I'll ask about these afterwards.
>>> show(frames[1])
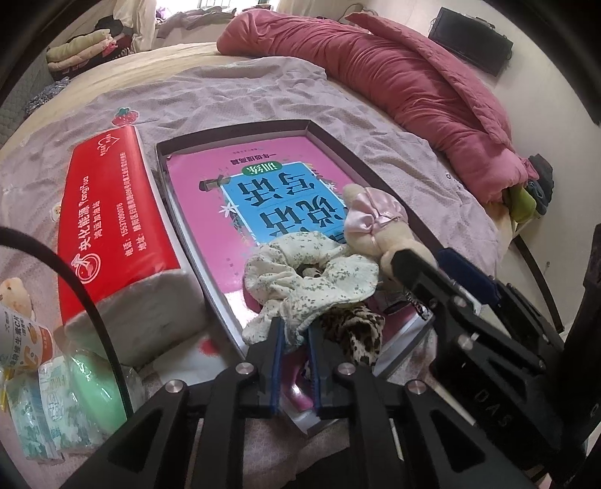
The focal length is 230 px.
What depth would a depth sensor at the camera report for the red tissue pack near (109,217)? It's about 8.9 cm away.
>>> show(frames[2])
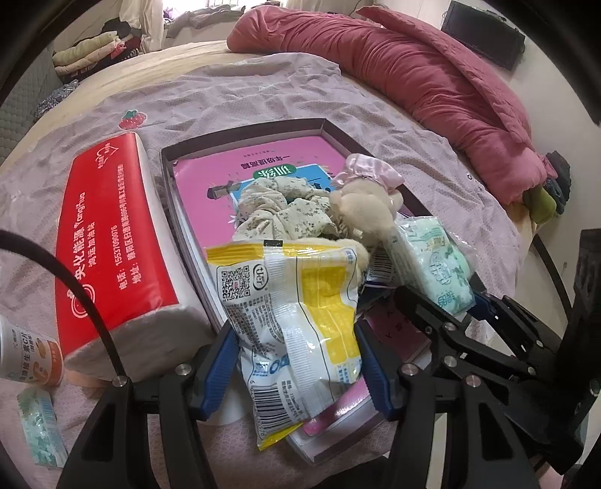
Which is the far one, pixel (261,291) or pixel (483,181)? Pixel (483,181) lies farther out.
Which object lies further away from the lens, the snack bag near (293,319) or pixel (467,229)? Pixel (467,229) lies farther out.
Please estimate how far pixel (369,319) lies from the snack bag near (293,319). Roughly 9.5 cm.
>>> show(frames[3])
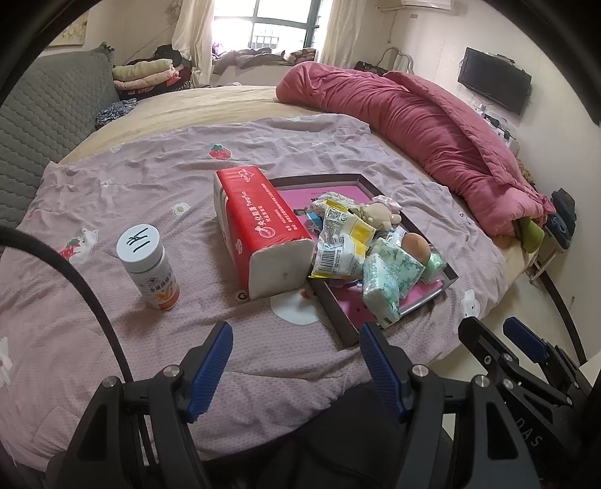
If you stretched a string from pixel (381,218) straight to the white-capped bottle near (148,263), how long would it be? About 31.2 cm, straight-line.
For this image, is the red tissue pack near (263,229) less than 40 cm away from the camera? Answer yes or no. Yes
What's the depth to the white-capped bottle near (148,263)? Roughly 18.6 cm from the viewpoint.
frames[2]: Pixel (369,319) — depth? Somewhere near 17.3 cm.
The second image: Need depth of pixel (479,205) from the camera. 28.2 cm from the camera.
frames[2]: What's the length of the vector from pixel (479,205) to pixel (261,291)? Roughly 37.6 cm.
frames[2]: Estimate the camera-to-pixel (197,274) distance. Roughly 15.1 cm.
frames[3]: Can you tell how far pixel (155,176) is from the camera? Roughly 42.0 cm from the viewpoint.
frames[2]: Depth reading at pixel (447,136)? That's 41.0 cm.
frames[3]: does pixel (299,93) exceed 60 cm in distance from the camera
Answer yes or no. Yes
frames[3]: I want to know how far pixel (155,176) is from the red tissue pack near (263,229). Roughly 37.3 cm in a straight line.
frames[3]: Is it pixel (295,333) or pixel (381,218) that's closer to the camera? Pixel (295,333) is closer.
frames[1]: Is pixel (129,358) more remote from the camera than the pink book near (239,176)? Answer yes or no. No
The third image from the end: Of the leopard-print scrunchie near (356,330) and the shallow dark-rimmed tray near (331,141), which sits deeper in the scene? The shallow dark-rimmed tray sits farther back.
